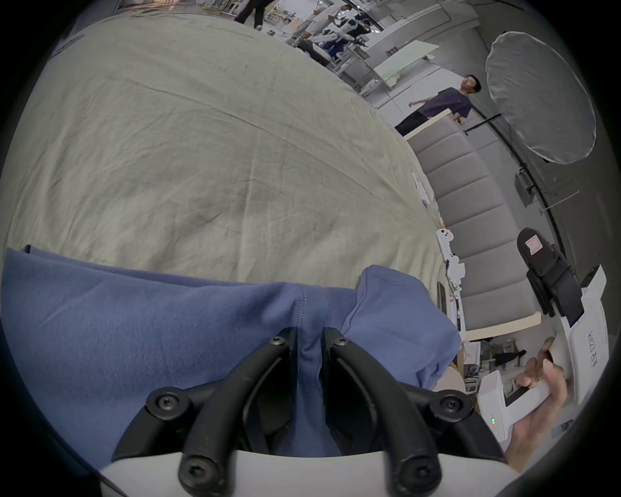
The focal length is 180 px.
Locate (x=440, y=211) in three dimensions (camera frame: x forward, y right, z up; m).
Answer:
(0.735, 0.622, 0.183)

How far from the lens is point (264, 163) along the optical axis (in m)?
0.156

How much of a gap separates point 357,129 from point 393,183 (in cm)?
15.7

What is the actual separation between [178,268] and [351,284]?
153mm

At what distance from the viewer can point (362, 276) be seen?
0.623 feet

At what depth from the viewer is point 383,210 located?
11.60 inches

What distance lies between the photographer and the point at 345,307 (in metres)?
0.155

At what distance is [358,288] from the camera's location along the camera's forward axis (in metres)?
0.188

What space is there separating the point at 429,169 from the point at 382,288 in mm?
944

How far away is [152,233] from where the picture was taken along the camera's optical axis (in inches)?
3.31

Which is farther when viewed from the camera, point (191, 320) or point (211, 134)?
point (211, 134)

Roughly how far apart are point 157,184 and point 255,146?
10.0cm

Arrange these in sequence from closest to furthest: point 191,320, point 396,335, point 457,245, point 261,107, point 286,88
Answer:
point 191,320 → point 396,335 → point 261,107 → point 286,88 → point 457,245

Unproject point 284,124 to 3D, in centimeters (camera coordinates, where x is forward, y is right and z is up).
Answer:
(19.7, -3.3, 15.8)

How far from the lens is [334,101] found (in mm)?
364

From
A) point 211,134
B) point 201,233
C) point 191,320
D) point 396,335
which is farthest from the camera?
point 396,335

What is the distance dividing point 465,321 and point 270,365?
87.3 cm

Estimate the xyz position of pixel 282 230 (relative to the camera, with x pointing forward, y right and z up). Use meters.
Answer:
(0.148, -0.023, 0.015)

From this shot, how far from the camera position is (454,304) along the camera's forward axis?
18.84 inches

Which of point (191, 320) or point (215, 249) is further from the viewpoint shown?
point (215, 249)

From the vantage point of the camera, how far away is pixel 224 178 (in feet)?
0.414

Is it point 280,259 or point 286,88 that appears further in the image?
point 286,88

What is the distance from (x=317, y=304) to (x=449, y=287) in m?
0.582
